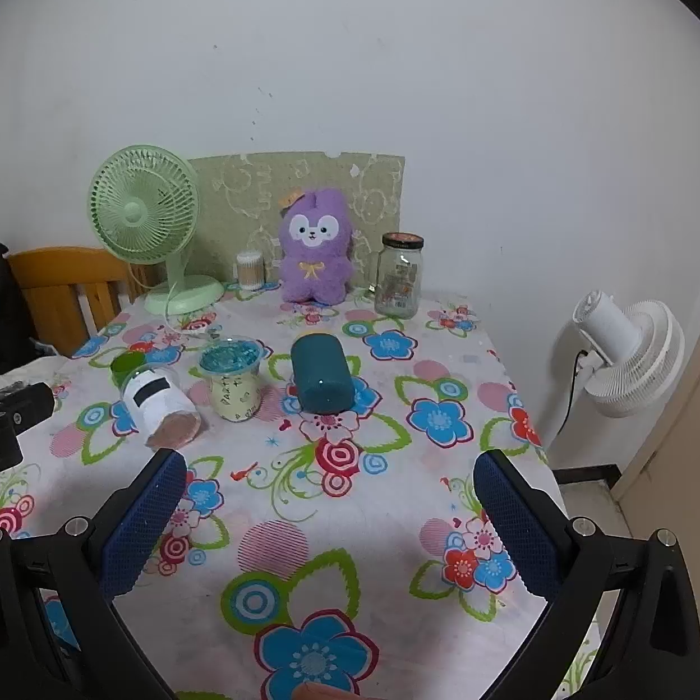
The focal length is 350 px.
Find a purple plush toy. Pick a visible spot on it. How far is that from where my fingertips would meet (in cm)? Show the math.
Where the fingertips would meet: at (333, 449), depth ≈ 12.9 cm
Purple plush toy: at (314, 233), depth ≈ 60.7 cm
Ahead = object depth - fingertip depth = 60.7 - 12.9 = 47.8 cm
Right of the fingertips ≈ -2.9 cm
Down from the fingertips ≈ -25.8 cm
Straight-line distance = √(ahead² + right² + down²) = √(47.8² + (-2.9)² + (-25.8)²) = 54.4 cm
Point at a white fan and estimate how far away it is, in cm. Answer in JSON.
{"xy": [623, 339], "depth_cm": 52.2}
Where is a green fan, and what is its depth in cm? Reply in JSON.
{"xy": [143, 192], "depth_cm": 45.9}
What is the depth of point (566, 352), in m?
0.769
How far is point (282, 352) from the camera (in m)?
0.511
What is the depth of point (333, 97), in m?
0.537
